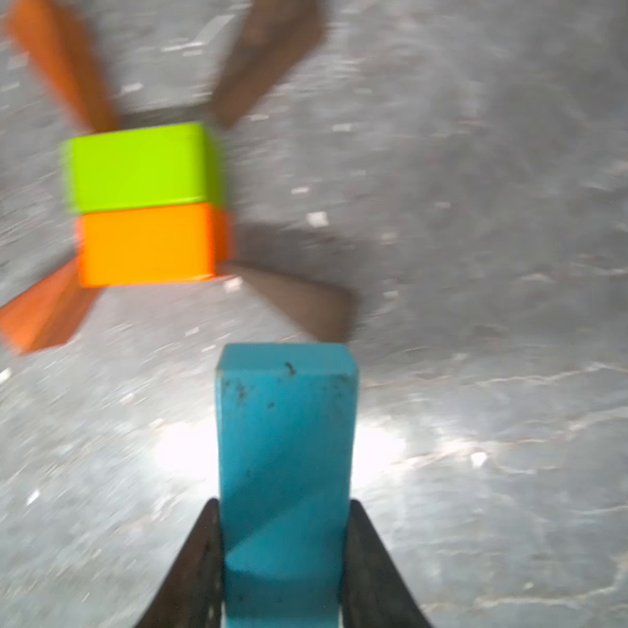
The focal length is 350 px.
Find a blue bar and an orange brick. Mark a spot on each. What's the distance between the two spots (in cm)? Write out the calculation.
Blue bar: pixel (284, 387), depth ≈ 7.2 cm
Orange brick: pixel (152, 245), depth ≈ 15.3 cm
Offset in the image plane ≈ 7.2 cm
Depth offset = 15.3 − 7.2 = 8.1 cm
Distance = √(offset in the image plane² + depth offset²) = √(7.2² + 8.1²) = 10.8 cm
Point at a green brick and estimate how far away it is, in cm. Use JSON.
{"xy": [156, 166], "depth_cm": 14.9}
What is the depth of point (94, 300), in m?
0.190
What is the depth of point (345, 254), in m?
0.166
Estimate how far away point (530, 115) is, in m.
0.145
